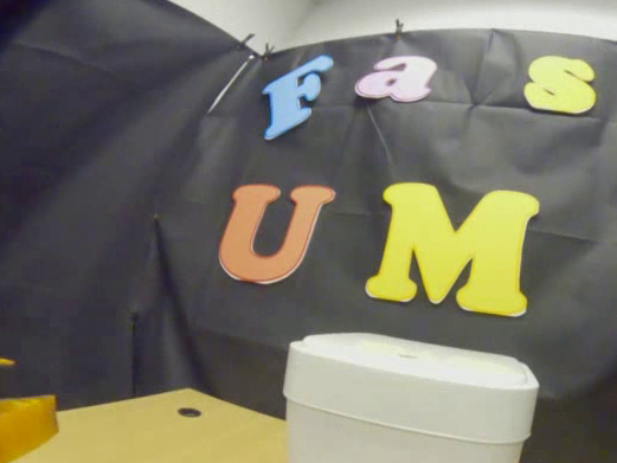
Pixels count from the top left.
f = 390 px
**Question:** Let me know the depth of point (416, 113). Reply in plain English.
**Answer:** Its depth is about 95.5 cm.

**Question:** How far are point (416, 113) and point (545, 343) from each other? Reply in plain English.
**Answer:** It's about 73.8 cm.

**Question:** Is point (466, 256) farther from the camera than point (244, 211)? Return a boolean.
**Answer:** false

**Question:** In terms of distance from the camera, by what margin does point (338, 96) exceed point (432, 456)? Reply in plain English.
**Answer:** 91.4 cm, approximately.

